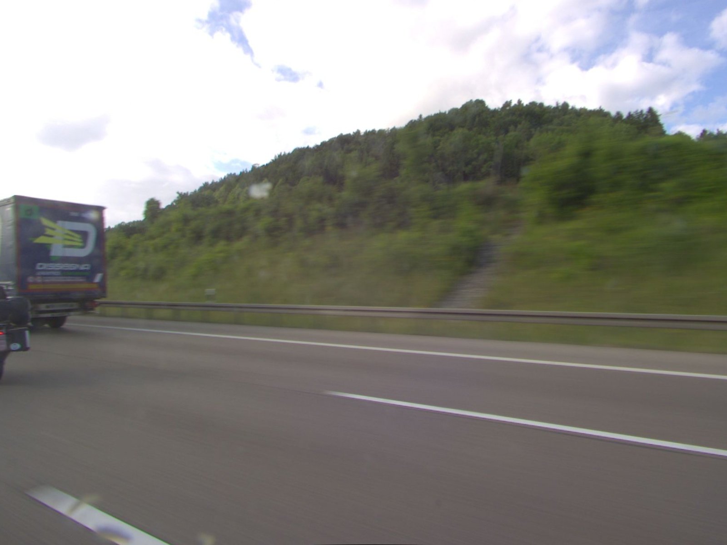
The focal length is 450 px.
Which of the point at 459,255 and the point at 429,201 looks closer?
the point at 459,255

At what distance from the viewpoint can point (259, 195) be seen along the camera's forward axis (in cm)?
3888

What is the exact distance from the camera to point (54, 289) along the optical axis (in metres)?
12.0

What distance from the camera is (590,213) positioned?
20.4 m

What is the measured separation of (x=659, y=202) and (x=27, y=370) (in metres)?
24.6

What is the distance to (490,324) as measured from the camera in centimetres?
1498

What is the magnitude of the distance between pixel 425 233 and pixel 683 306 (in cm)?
1367

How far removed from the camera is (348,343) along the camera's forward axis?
11.4 meters

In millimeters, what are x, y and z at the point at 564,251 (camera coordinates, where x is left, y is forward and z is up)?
(-8784, 19420, 868)

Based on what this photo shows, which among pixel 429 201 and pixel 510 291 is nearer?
pixel 510 291

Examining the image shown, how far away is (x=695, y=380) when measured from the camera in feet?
22.4

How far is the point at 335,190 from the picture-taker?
31.9m

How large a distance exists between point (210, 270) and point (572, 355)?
2398 cm

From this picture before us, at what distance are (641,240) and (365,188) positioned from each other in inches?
728

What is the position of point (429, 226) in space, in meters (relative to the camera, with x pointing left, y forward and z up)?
(-3.44, 23.29, 2.30)

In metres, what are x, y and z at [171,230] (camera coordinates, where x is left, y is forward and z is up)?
(18.32, 42.75, 3.79)

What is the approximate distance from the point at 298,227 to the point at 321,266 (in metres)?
7.87

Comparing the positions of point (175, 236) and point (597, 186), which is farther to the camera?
point (175, 236)

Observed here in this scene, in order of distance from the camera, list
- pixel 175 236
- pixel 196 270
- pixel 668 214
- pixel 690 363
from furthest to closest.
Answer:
1. pixel 175 236
2. pixel 196 270
3. pixel 668 214
4. pixel 690 363

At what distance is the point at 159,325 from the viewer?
16.8 metres

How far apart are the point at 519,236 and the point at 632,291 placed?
7722 millimetres

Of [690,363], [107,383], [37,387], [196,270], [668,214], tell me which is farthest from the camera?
[196,270]

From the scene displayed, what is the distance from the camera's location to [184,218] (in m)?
39.2
